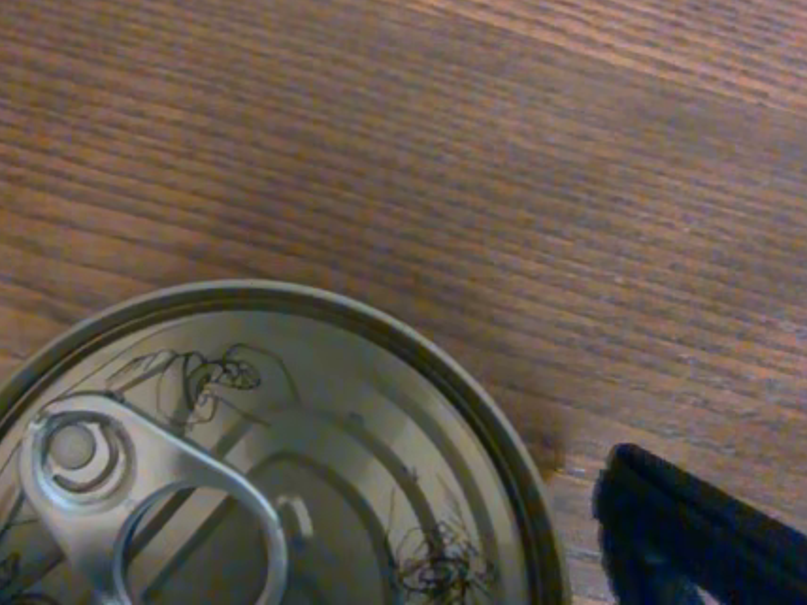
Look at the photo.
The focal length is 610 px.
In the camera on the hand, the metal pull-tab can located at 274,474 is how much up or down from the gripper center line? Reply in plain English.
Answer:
From the hand camera's perspective, the metal pull-tab can located at 274,474 is offset from the gripper centerline by 17 millimeters up.
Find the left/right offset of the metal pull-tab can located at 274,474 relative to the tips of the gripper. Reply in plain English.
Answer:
The sideways correction needed to align the end effector with the metal pull-tab can located at 274,474 is 4 millimeters left.
